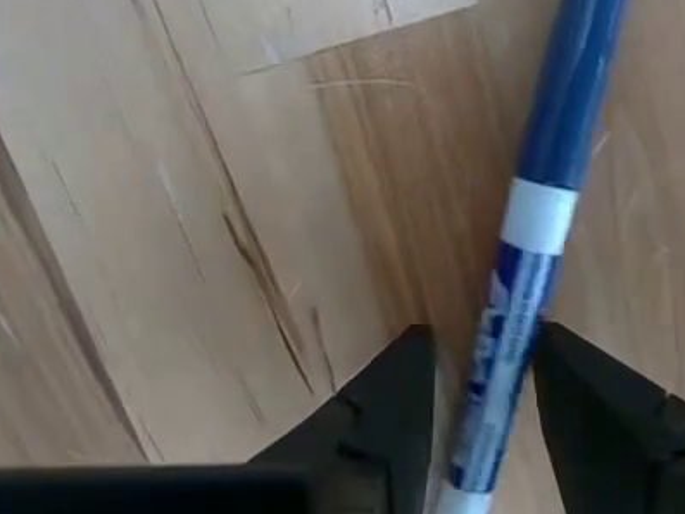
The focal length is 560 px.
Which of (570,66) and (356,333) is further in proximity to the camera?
(356,333)

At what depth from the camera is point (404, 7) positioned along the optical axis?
8.6 cm

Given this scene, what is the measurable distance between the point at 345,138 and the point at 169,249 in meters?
0.036

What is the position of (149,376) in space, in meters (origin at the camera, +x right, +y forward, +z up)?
(-0.034, 0.107, -0.021)

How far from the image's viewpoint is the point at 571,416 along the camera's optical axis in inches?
3.09

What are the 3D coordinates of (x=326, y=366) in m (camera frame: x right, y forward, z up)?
(-0.002, 0.103, -0.020)

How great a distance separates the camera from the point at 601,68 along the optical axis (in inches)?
3.14

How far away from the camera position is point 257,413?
10.7 centimetres

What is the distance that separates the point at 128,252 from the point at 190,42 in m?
0.036

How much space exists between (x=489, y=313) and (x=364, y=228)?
0.025 m

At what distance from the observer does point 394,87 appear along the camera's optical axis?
8.9 cm

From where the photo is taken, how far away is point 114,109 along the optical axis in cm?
9.6

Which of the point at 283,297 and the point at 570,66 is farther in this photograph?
the point at 283,297

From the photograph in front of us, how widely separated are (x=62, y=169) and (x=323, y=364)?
0.054 meters

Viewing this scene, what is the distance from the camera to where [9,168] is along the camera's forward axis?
0.101m

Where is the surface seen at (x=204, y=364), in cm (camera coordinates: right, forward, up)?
(-2.4, 10.6, -1.9)

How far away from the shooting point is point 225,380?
0.347 ft

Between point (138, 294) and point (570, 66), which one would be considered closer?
point (570, 66)

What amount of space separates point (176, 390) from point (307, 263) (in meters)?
0.034

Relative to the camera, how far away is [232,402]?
107 millimetres

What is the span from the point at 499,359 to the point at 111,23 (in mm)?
82
